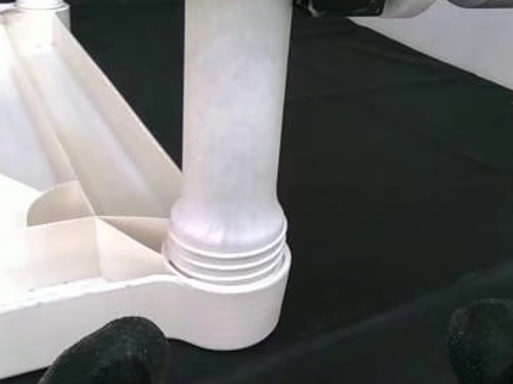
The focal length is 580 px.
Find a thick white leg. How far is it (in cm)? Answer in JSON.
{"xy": [229, 222], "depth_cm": 22.0}
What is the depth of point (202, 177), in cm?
22.0
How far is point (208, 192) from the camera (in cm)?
22.0
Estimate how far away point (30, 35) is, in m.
0.51
